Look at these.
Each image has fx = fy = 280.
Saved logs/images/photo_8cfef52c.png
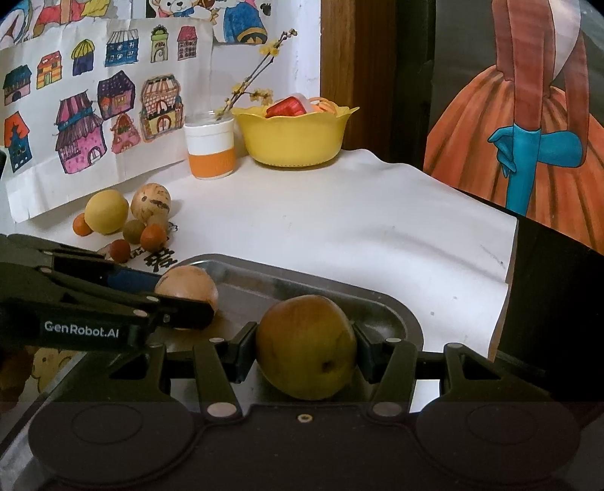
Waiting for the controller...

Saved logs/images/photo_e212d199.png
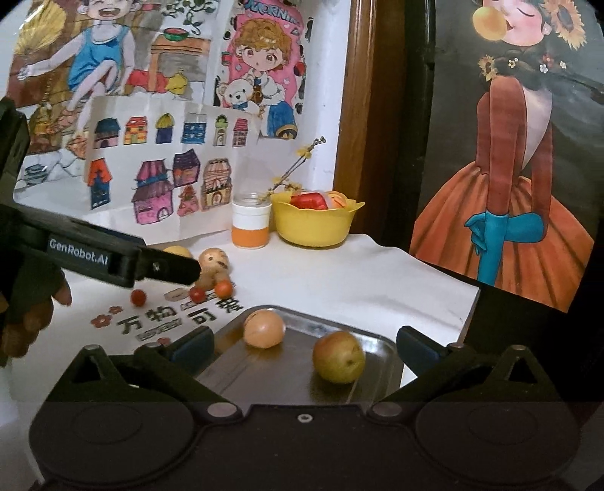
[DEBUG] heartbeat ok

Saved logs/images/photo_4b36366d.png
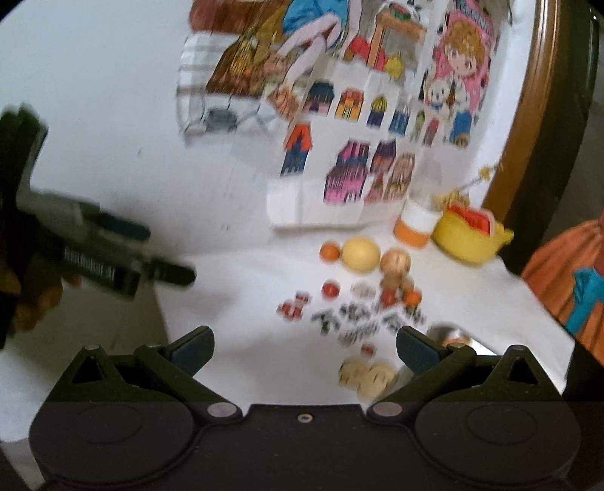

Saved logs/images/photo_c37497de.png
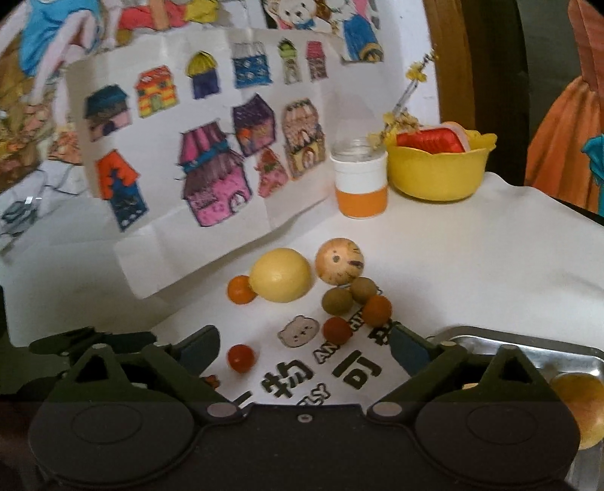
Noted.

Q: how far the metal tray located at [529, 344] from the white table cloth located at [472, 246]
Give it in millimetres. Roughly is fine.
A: Approx. 172 millimeters.
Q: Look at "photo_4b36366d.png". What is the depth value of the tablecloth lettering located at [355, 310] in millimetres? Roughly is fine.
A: Approx. 383 millimeters.
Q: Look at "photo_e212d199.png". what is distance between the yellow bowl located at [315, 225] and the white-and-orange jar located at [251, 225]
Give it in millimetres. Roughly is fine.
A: Approx. 131 millimeters.
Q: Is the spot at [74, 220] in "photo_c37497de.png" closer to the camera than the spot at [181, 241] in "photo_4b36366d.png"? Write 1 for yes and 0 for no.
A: 1
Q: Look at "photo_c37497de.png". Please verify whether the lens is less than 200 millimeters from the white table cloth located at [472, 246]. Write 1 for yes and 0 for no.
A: 0
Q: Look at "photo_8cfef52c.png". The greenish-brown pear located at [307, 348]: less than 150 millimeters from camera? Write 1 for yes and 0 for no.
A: 1
